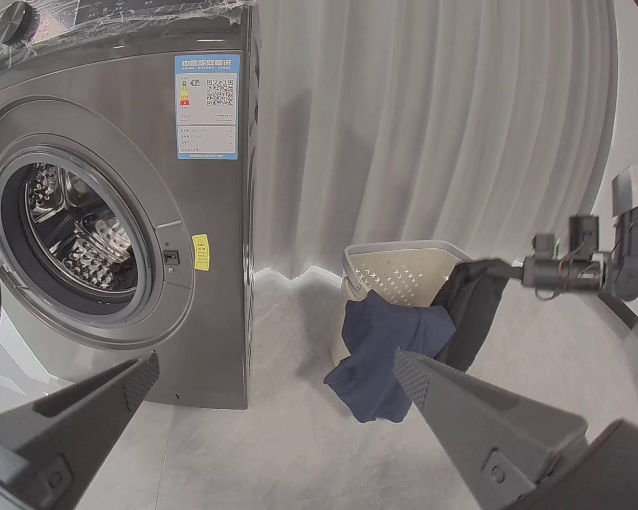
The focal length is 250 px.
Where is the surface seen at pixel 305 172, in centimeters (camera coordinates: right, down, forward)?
(-4.0, -27.0, 79.4)

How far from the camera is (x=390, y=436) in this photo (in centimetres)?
56.6

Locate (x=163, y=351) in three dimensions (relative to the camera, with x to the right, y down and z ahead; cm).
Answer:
(-27.6, 18.5, 39.0)

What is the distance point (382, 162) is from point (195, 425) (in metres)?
0.964

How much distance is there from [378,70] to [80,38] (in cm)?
79.0

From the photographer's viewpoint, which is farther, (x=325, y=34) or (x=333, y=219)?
(x=333, y=219)

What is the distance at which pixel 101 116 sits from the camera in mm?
183

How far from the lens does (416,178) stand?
0.881 m

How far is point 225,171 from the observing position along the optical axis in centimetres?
24.9

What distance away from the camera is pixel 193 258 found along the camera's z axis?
0.978 ft

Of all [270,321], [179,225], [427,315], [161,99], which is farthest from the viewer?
[270,321]

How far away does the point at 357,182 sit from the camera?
0.880 metres

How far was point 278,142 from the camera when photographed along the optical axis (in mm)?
792

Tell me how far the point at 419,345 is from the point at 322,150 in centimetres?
66.6

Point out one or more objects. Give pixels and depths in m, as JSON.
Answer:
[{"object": "washing machine", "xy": [128, 180], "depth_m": 0.235}, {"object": "drum", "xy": [75, 232], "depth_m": 0.494}]

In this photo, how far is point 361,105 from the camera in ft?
2.471

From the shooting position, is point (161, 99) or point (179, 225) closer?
point (161, 99)

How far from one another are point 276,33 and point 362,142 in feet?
1.507
